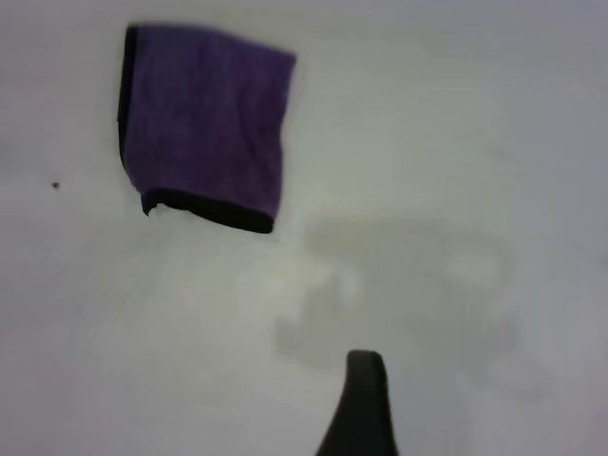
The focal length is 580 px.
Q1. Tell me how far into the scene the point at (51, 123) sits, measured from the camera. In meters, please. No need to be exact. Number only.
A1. 0.39

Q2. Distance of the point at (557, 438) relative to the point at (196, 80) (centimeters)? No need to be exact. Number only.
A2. 34

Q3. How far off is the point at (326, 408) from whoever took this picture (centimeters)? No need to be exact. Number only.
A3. 38

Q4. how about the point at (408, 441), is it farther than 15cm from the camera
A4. Yes

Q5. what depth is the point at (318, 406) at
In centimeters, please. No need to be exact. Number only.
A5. 38

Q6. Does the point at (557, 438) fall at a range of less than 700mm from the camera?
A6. Yes

